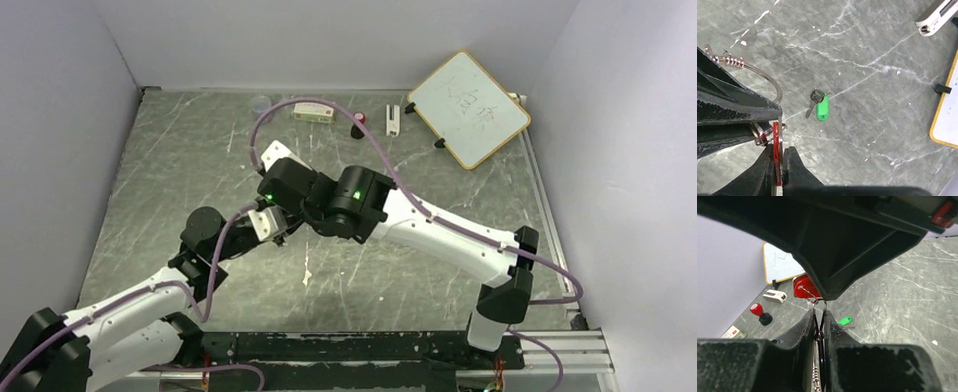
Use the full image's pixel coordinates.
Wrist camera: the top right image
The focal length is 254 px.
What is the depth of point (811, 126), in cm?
45.1
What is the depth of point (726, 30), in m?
0.365
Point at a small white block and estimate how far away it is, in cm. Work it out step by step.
Position in the image: (937, 10)
Edges: (930, 5), (947, 21)
Size in the image = sqrt((947 - 930)**2 + (21 - 5)**2) = 23 px
Real size ~ 4.6 cm
Depth = focal length * real size / size in the image = 254 * 4.6 / 23 = 50.8 cm
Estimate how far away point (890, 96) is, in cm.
51.1
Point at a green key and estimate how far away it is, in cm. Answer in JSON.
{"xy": [821, 107], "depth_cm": 44.8}
